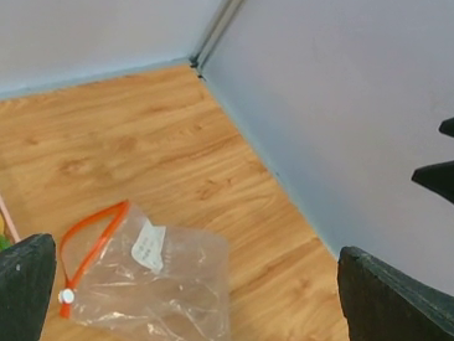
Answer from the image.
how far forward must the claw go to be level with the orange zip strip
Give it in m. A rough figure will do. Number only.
0.24
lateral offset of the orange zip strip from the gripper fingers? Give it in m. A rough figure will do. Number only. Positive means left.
0.12
